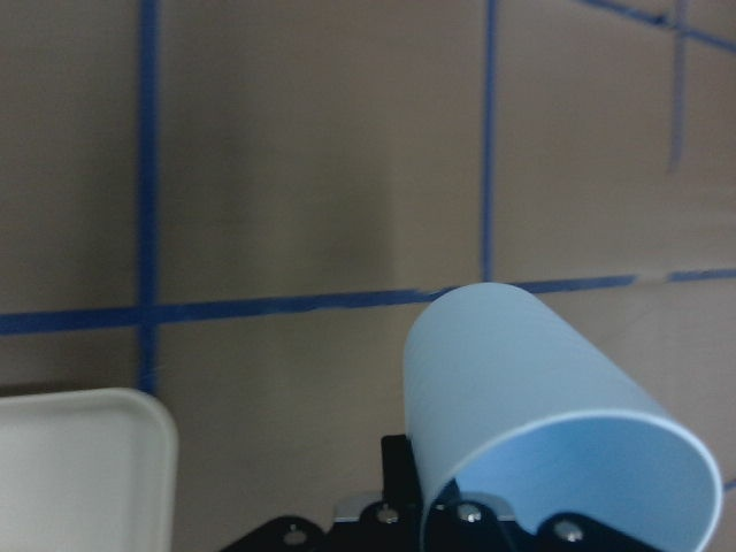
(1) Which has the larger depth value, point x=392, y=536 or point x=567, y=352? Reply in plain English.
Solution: That's point x=567, y=352.
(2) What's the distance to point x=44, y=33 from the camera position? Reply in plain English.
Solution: Its depth is about 26 centimeters.
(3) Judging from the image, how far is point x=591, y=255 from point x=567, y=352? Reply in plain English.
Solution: Around 37 centimeters.
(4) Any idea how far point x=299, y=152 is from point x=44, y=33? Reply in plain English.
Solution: ~14 centimeters
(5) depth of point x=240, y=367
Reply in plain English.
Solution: 31 centimeters.
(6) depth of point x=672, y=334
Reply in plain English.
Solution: The depth is 53 centimeters.
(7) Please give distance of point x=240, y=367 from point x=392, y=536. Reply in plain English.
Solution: About 22 centimeters.
